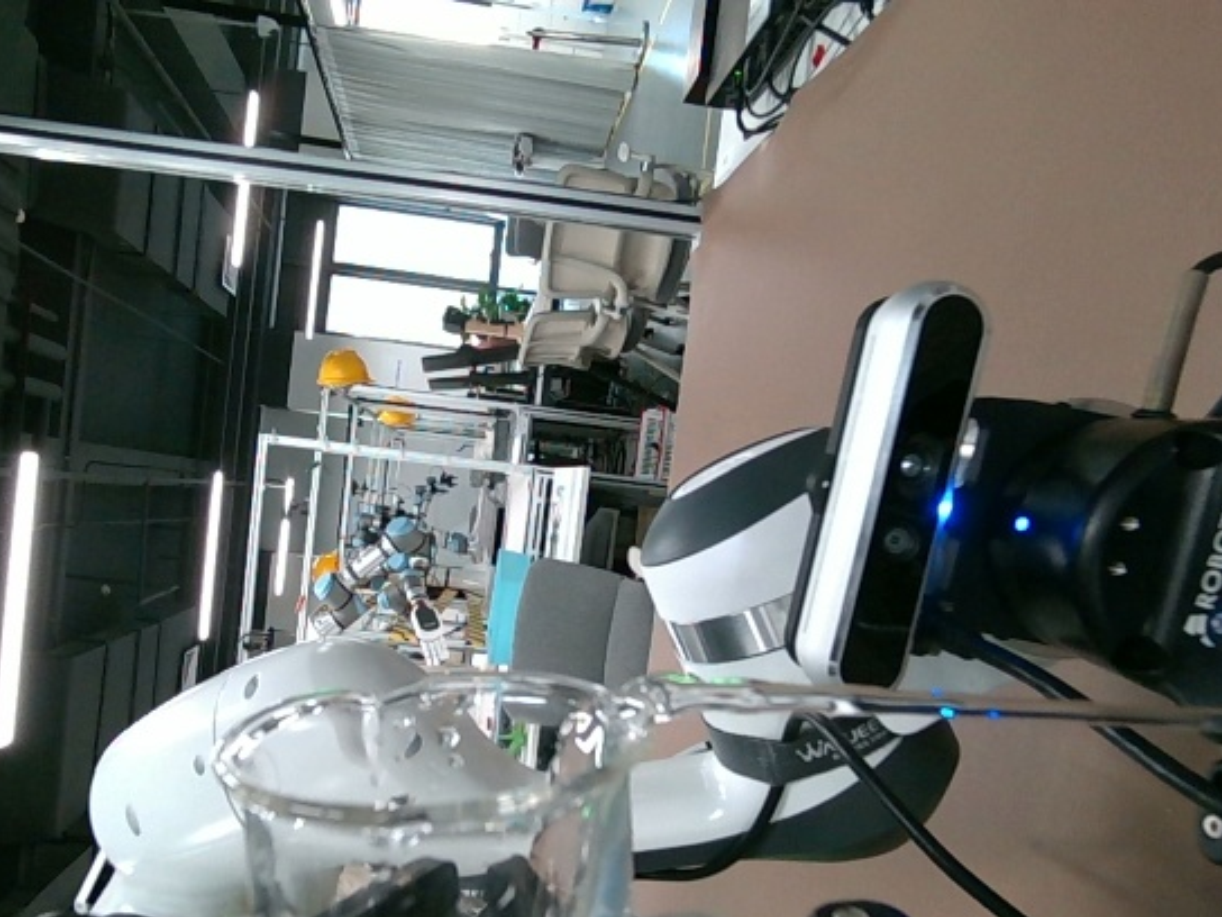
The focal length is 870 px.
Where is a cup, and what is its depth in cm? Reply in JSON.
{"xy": [445, 882], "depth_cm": 10.0}
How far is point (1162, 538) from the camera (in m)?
0.173
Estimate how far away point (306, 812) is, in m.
0.098
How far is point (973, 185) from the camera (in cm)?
56.8
